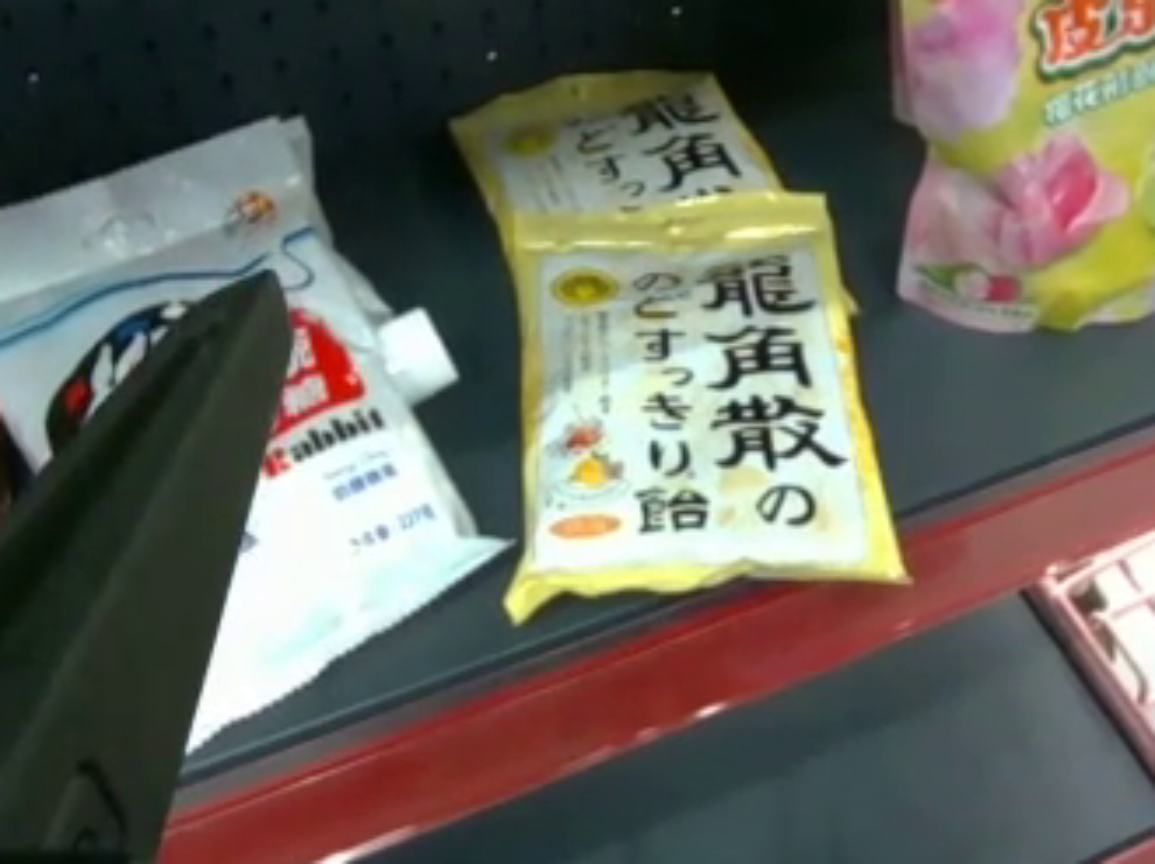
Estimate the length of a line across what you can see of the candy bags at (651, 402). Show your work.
Real size ≈ 12.3 cm
Edges: (521, 416), (859, 382)
Size in pixels = √((859 − 521)² + (416 − 382)²) = 340 px
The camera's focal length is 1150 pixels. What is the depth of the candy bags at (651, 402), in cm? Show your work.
Distance from the camera = focal length × real size / size in pixels = 1150 × 12.3 / 340 = 41.6 cm
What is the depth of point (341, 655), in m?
0.369
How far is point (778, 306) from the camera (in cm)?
44.5
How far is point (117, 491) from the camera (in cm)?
9.3
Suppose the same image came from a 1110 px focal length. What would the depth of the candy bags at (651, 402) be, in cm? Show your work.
Distance from the camera = focal length × real size / size in pixels = 1110 × 12.3 / 340 = 40.2 cm
